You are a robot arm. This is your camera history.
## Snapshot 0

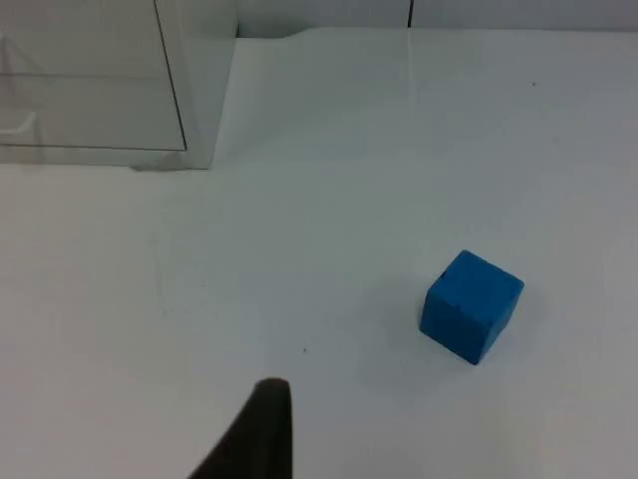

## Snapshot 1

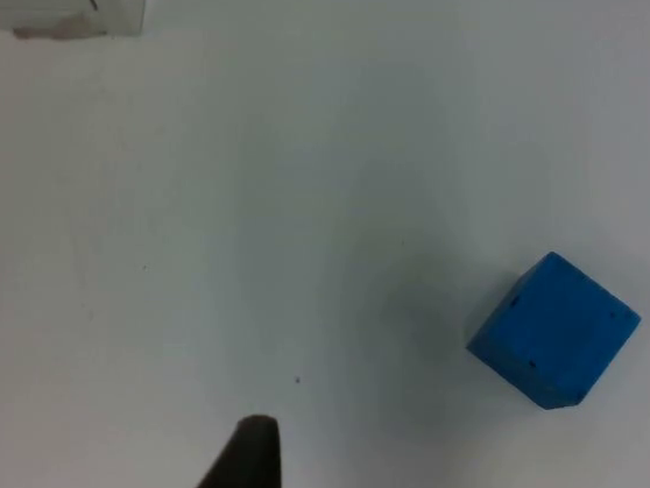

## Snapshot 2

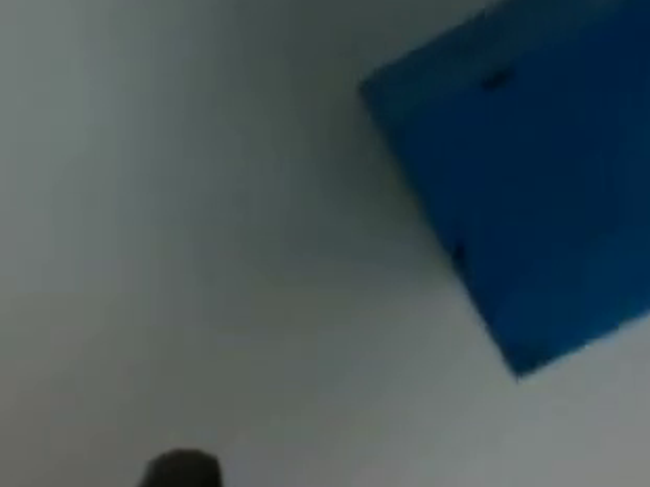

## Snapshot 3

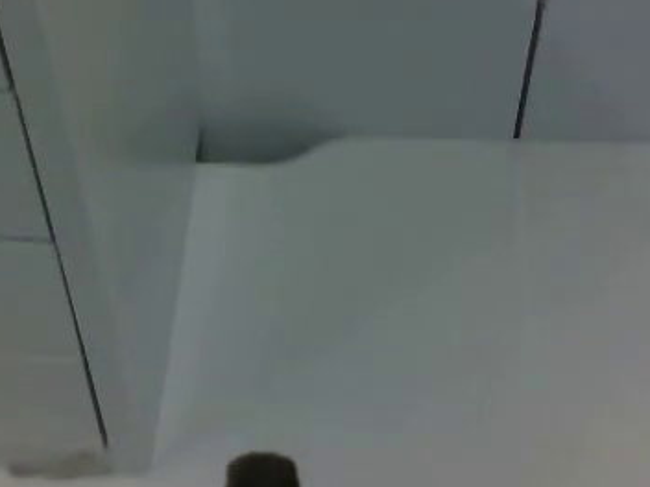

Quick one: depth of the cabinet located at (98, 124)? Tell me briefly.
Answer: Close to 17.3 inches.
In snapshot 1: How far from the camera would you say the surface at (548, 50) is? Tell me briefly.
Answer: Around 16.0 inches.
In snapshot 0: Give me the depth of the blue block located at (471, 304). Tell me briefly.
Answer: I'd say 15.9 inches.
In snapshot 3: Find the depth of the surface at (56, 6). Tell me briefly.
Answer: It's about 14.7 inches away.
